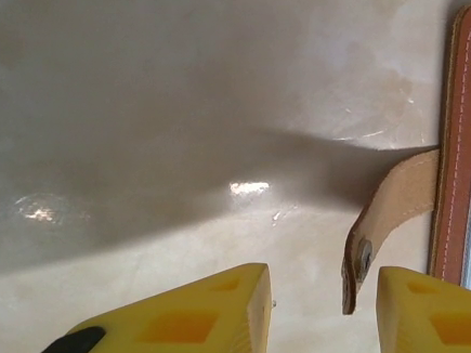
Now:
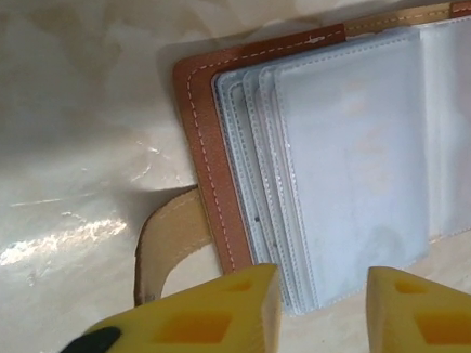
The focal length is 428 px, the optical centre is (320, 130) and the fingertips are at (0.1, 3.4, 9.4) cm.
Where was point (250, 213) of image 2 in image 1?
out of view
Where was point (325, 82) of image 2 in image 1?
out of view
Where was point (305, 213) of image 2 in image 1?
out of view
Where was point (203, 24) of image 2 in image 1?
out of view
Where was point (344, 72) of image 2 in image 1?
out of view
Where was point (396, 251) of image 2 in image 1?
out of view
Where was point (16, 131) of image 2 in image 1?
[306, 59]
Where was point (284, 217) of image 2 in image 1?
out of view
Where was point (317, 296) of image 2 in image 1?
out of view
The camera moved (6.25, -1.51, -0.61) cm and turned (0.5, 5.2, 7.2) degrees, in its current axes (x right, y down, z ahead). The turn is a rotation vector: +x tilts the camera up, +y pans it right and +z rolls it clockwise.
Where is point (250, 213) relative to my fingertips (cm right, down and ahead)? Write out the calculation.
Match in image 1: out of view, so can't triangulate
Depth ~ 14.0 cm
Right of the camera = (x - centre x) * depth / focal length = (250 - 320) * 14.0 / 428 = -2.3 cm
Down from the camera = (y - centre y) * depth / focal length = (213 - 130) * 14.0 / 428 = 2.7 cm
Offset = (right, down, depth) - fingertips = (-2.3, 2.7, 14.0) - (0.1, 3.4, 9.4) = (-2.4, -0.7, 4.6) cm
Between the fingers? no
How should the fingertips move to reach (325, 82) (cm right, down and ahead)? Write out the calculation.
Match in image 1: out of view, so can't triangulate
Depth ~ 13.1 cm
Right of the camera = (x - centre x) * depth / focal length = (325 - 320) * 13.1 / 428 = 0.2 cm
Down from the camera = (y - centre y) * depth / focal length = (82 - 130) * 13.1 / 428 = -1.5 cm
Offset = (right, down, depth) - fingertips = (0.2, -1.5, 13.1) - (0.1, 3.4, 9.4) = (0.1, -4.9, 3.7) cm
Between the fingers? no
